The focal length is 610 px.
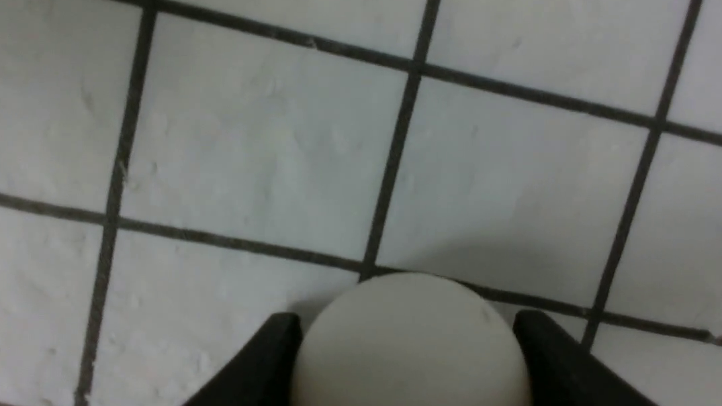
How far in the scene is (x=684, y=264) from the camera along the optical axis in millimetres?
117

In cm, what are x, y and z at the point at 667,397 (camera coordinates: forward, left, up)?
(12.2, -6.2, -4.0)

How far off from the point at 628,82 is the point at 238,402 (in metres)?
0.09

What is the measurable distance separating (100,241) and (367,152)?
5.1cm

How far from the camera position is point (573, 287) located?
0.12 metres

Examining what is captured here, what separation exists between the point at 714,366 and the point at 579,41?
71 millimetres

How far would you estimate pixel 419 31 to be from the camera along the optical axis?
0.353ft

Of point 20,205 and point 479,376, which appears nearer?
point 479,376

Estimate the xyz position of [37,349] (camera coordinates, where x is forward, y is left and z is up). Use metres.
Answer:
(0.116, 0.060, -0.027)

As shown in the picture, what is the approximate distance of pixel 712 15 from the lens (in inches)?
4.25

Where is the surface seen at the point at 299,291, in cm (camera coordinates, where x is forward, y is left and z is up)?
(11.6, 1.2, -1.7)

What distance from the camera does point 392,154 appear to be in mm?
111

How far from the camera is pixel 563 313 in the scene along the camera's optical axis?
11.8 centimetres

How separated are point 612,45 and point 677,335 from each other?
59 millimetres

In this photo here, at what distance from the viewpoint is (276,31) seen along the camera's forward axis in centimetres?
10.7

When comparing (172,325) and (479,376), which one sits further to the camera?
(172,325)

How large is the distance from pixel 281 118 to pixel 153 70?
0.076 ft

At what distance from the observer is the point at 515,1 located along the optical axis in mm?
107

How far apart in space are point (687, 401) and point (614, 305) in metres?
0.03

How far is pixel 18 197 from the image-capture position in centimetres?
11.1
